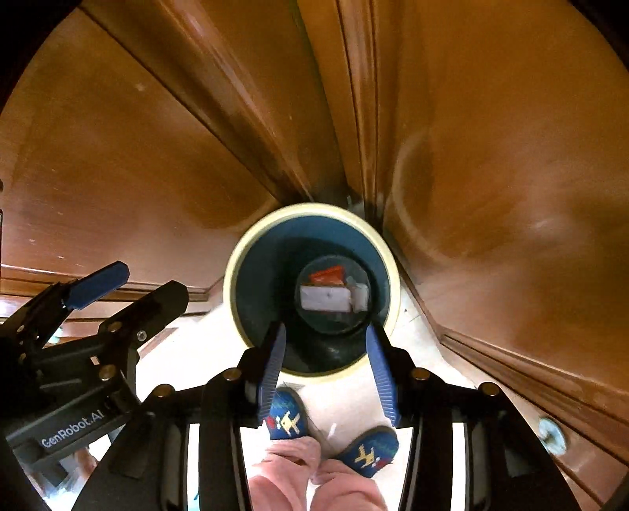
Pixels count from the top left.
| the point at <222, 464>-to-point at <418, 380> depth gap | 0.033 metres |
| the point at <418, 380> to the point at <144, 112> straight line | 0.207 metres |
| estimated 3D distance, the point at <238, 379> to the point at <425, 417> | 0.062 metres |
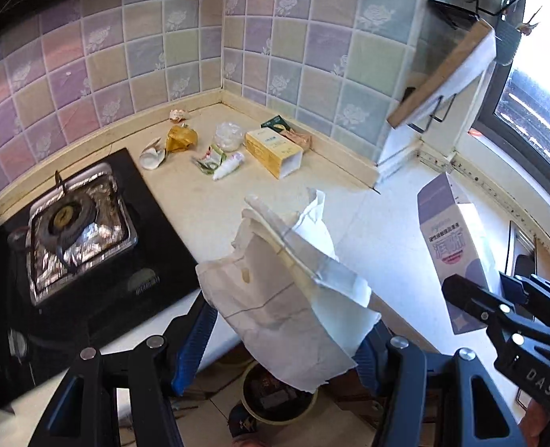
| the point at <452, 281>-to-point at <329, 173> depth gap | 0.344 metres |
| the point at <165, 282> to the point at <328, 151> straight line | 0.388 metres |
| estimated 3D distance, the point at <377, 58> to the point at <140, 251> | 0.469 metres |
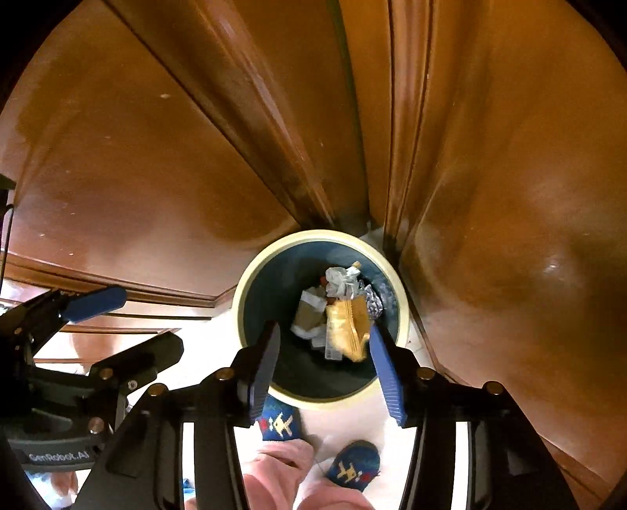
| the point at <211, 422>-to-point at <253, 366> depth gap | 0.036 metres |
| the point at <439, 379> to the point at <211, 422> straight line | 0.079 metres |
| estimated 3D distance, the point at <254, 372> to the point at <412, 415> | 0.059 metres |
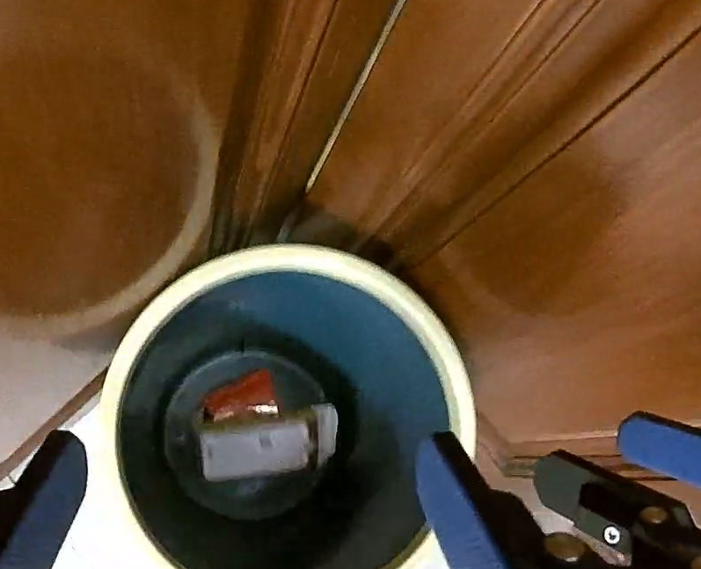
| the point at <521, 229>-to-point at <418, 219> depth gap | 0.060 metres |
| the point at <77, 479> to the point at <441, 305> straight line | 0.320 metres |
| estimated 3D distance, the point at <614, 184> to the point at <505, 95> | 0.062 metres |
